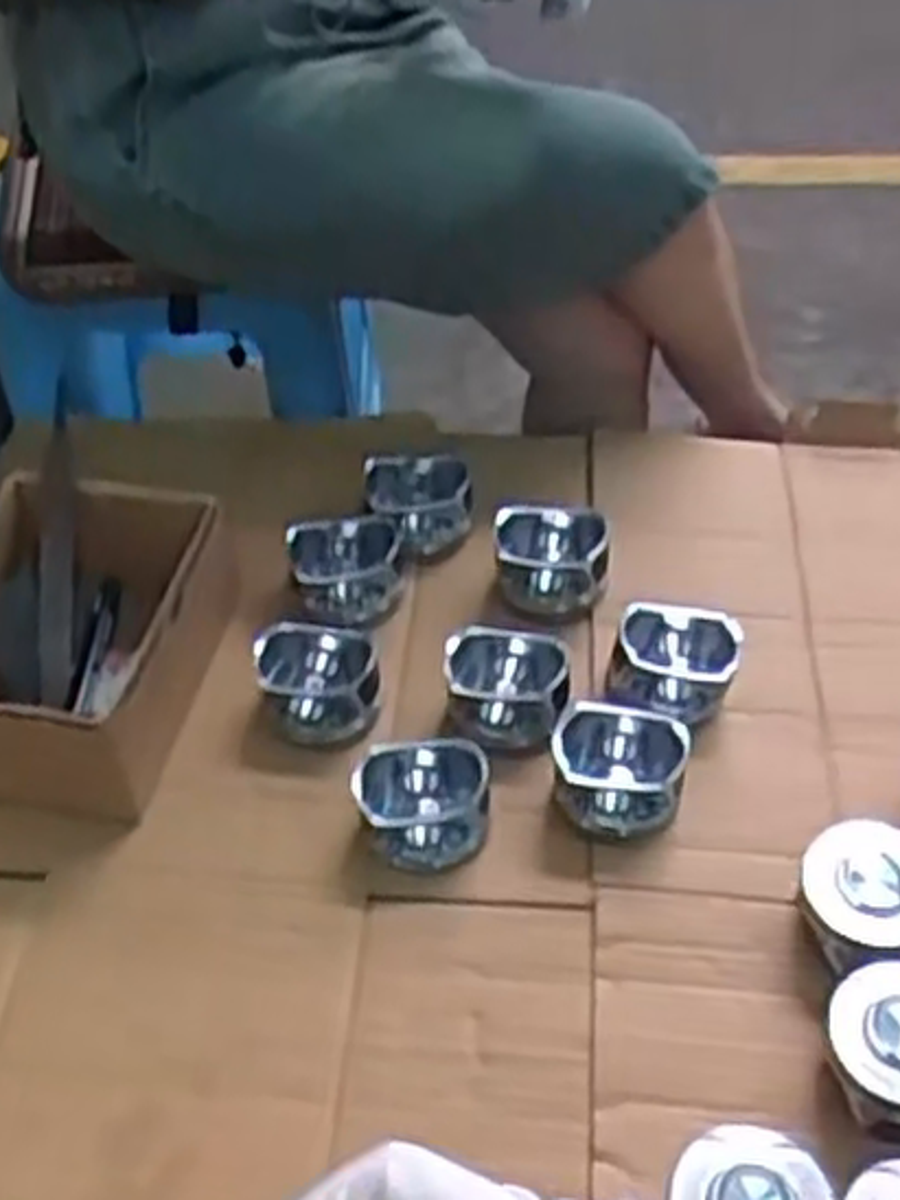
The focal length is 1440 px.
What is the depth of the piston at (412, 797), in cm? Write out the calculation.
Endpoints: (351, 795), (489, 795)
Physical span ≈ 8.3 cm
Apparent span = 489 − 351 = 138 px
Distance from the camera = focal length × physical span ÷ apparent span = 1440 × 8.3 ÷ 138 = 86.6 cm
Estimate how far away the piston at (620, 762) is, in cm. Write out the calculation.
Endpoints: (549, 752), (691, 752)
Physical span ≈ 8.3 cm
Apparent span = 691 − 549 = 142 px
Distance from the camera = focal length × physical span ÷ apparent span = 1440 × 8.3 ÷ 142 = 84.2 cm
